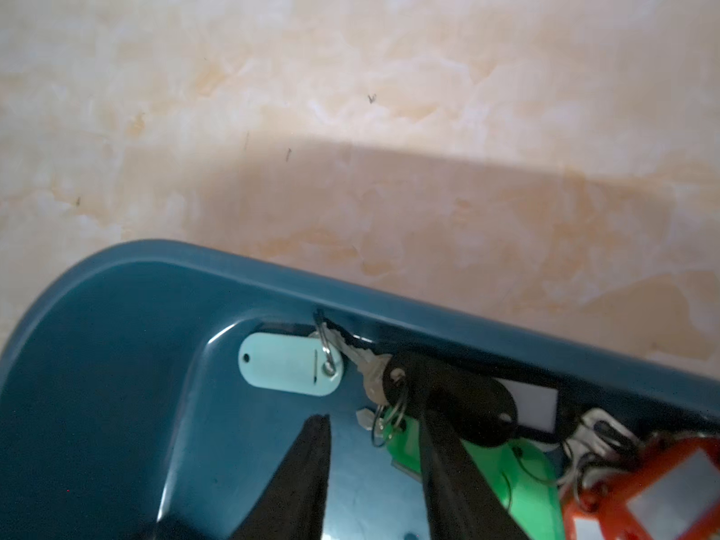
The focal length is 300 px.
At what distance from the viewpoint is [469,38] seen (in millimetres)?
138

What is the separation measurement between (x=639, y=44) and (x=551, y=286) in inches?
4.06

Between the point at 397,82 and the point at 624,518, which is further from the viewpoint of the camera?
the point at 397,82

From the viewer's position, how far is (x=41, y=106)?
0.196 meters

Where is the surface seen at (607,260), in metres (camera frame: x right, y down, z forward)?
(0.097, -0.004, 0.114)

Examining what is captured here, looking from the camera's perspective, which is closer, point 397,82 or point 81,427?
point 81,427

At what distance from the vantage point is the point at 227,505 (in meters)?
0.136

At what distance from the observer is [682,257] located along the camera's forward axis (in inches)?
4.26

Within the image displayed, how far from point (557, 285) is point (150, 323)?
0.515 ft

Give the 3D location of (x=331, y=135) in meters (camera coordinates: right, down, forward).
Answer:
(-0.013, -0.062, 0.148)

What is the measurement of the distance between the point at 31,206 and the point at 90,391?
5.99 inches

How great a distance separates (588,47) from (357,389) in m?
0.169

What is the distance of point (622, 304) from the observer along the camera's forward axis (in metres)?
0.111

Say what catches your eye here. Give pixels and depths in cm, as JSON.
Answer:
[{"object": "orange tag", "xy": [674, 486], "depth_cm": 9.3}, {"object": "storage box", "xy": [75, 373], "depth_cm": 10.0}, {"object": "floor", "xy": [450, 196], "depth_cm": 13.1}, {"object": "black oblong tag", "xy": [488, 398], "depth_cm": 10.6}]

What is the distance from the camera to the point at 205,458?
0.459 feet

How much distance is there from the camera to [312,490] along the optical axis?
0.079 meters

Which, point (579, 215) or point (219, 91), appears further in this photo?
point (219, 91)

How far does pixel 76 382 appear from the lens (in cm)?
10.1
